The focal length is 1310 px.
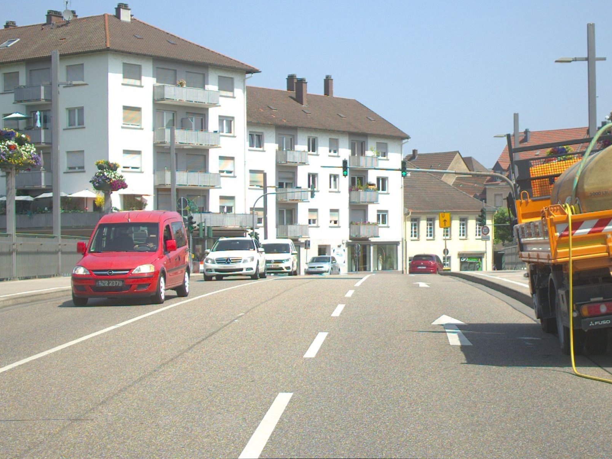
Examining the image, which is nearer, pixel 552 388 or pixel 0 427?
pixel 0 427

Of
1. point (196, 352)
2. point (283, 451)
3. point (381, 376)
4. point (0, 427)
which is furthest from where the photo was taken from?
point (196, 352)

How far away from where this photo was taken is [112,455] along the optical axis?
8.20 metres

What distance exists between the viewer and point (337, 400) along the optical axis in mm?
10610

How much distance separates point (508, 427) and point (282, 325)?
8.79 metres

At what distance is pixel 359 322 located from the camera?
18.7 m

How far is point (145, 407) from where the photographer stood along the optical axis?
10326mm

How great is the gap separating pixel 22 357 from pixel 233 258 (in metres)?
28.6

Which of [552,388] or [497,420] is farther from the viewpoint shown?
[552,388]

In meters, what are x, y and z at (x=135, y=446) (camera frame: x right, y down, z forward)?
(-1.11, 1.40, 8.51)

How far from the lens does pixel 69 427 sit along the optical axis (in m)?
9.21

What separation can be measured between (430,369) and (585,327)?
1625 mm

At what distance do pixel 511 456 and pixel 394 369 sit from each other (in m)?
4.61

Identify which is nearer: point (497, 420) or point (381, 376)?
point (497, 420)

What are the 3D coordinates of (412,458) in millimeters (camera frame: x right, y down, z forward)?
(657, 1399, 8072)

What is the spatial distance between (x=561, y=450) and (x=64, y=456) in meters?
3.14

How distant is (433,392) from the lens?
36.7 ft

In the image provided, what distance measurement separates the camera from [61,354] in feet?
47.4

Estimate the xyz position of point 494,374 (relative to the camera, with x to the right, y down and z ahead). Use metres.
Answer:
(1.80, 1.37, 12.48)

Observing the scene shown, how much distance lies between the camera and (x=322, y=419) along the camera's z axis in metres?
9.58

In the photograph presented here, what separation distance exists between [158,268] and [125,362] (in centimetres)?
1056

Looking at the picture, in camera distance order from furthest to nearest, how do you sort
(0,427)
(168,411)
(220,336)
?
(220,336) → (168,411) → (0,427)

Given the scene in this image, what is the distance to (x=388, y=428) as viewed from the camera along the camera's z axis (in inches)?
362
